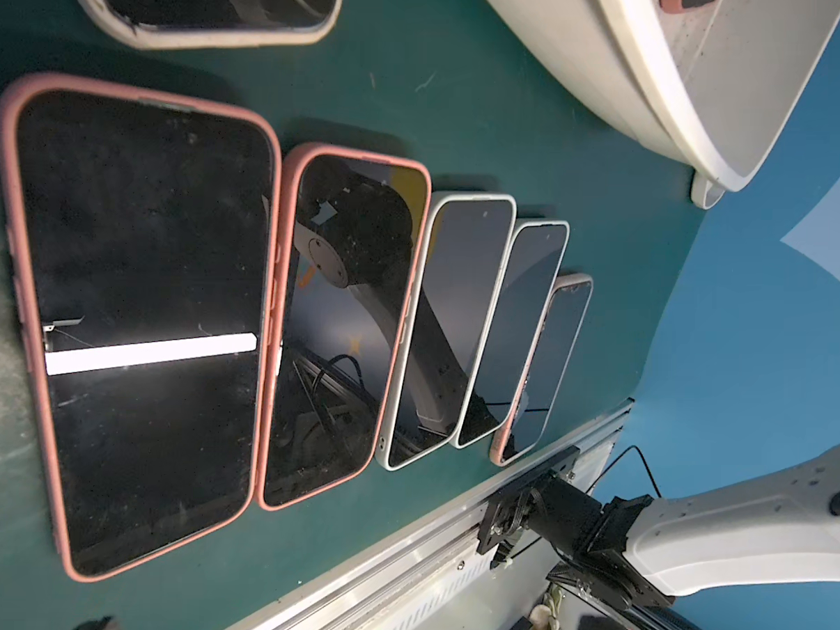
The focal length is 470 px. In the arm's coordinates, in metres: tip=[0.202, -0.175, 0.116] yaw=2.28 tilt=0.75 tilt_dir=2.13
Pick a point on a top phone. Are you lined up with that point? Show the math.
Top phone: pixel (139, 176)
Where the gripper would land if lowered vertically: (154, 400)
Offset right in the picture: about 0.011 m, after correcting for the viewing angle (in raw pixels, the point is left of the landing spot)
Offset up in the picture: about 0.065 m
Picture right, in the arm's axes = (cos(yaw), sin(yaw)) = (cos(2.28), sin(2.28)) = (-0.651, 0.759)
Picture up, in the arm's axes = (-sin(yaw), cos(yaw)) = (-0.759, -0.651)
Move = offset right * picture right + offset up * picture up = 0.011 * (-0.651, 0.759) + 0.065 * (-0.759, -0.651) = (-0.056, -0.034) m
Target = tip + move = (0.202, -0.175) + (-0.056, -0.034) = (0.146, -0.209) m
Length of the move = sqrt((-0.056)^2 + (-0.034)^2) = 0.066 m
Lined up (within 0.02 m)? 0.066 >= 0.02, so no
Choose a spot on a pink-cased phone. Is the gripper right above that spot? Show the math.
Pink-cased phone: pixel (37, 83)
Where the gripper would land if lowered vertically: (154, 400)
Offset right in the picture: about -0.006 m
Offset up in the picture: about 0.087 m
Picture right, in the arm's axes = (cos(yaw), sin(yaw)) = (cos(2.28), sin(2.28)) = (-0.651, 0.759)
Picture up, in the arm's axes = (-sin(yaw), cos(yaw)) = (-0.759, -0.651)
Move = offset right * picture right + offset up * picture up = -0.006 * (-0.651, 0.759) + 0.087 * (-0.759, -0.651) = (-0.062, -0.061) m
Target = tip + move = (0.202, -0.175) + (-0.062, -0.061) = (0.140, -0.236) m
Length of the move = sqrt((-0.062)^2 + (-0.061)^2) = 0.087 m
Lined up (within 0.02 m)? 0.087 >= 0.02, so no
